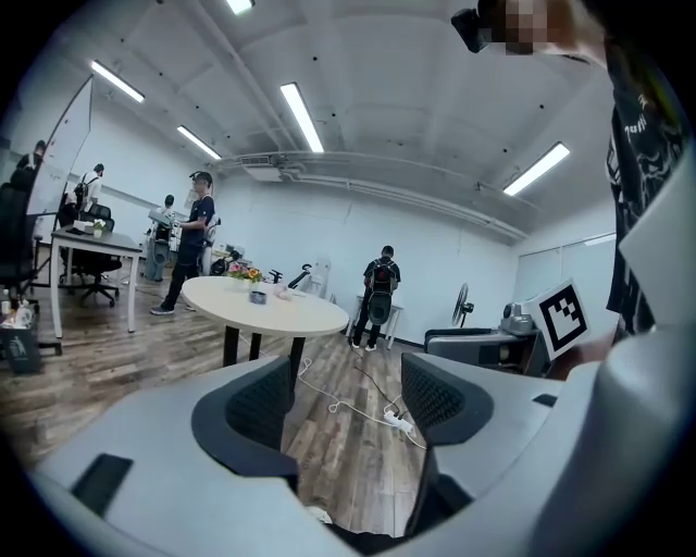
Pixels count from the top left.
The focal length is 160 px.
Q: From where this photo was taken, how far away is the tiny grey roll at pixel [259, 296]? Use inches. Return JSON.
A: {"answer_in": 30.4}
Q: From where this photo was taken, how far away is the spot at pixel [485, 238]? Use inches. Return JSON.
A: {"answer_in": 124.7}
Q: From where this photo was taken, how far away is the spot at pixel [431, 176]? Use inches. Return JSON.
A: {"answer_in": 117.3}
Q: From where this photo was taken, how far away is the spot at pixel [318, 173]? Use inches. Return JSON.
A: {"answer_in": 137.7}
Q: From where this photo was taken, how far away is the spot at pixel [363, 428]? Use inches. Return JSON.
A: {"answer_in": 37.7}
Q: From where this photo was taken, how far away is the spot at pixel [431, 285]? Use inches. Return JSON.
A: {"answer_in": 128.6}
